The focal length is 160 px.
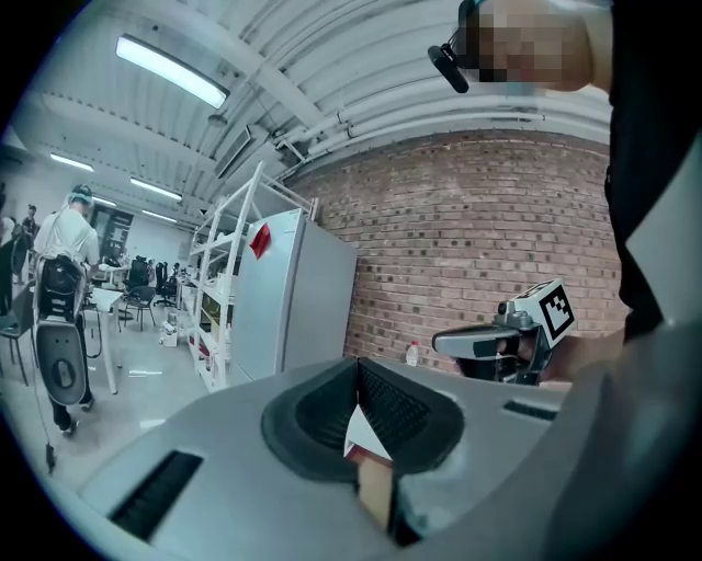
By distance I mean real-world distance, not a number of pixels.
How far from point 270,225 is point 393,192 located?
0.902 metres

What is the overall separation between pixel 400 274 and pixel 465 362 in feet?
2.838

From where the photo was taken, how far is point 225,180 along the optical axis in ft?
6.401

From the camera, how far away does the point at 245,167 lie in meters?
1.687

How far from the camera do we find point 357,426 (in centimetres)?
45.4

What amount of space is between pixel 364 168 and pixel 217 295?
158.4cm

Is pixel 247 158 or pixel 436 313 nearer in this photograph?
pixel 436 313

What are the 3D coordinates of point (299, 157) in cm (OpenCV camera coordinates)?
(-56.0, -128.1, 148.3)

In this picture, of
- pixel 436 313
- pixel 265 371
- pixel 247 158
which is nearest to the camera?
pixel 265 371

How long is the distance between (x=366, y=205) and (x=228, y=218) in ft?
5.530

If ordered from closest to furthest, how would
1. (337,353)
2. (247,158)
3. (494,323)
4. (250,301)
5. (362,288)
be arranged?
(494,323), (250,301), (337,353), (362,288), (247,158)

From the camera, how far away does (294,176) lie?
1911 mm

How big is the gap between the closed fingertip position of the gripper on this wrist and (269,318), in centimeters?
68.7

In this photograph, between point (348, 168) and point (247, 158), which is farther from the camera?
point (247, 158)

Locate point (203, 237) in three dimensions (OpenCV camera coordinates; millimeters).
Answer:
(-2971, -810, 2586)

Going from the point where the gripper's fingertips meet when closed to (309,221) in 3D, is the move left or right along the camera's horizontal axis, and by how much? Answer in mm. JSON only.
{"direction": "left", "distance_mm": 211}

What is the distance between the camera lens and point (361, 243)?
4.016 ft

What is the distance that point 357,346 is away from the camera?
110.8 cm

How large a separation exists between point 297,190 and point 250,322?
1.675 metres

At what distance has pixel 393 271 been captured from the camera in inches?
41.93

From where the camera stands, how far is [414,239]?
102.5 centimetres

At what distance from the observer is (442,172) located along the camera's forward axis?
0.971m

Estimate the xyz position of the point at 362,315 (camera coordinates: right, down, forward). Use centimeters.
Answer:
(6.6, 25.9, 113.0)

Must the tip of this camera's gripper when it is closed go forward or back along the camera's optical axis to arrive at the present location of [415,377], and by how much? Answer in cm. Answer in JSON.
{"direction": "back", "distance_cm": 3.8}

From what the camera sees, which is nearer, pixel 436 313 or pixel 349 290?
pixel 436 313

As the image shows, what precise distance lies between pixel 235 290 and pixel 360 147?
65.79 inches

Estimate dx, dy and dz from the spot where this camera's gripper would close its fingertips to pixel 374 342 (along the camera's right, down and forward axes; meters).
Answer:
(0.135, 0.376, 0.939)
